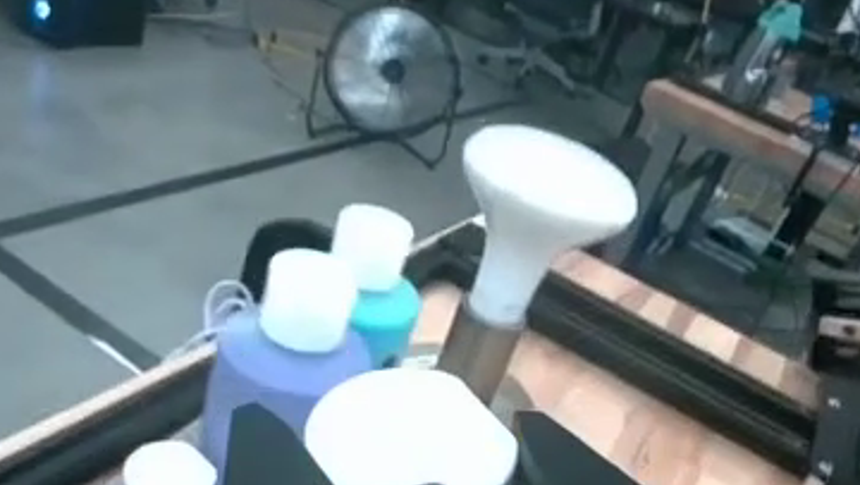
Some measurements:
Prompt: Suppose the picture is rotated 270 degrees counterclockwise. Is the tall blue bottle at (290, 342) then in the top or bottom half?
A. bottom
B. top
Response: B. top

Prompt: After exchanging the two side halves of this picture, would the right half contain the tall blue bottle at (290, 342)?
A. no
B. yes
Response: B. yes

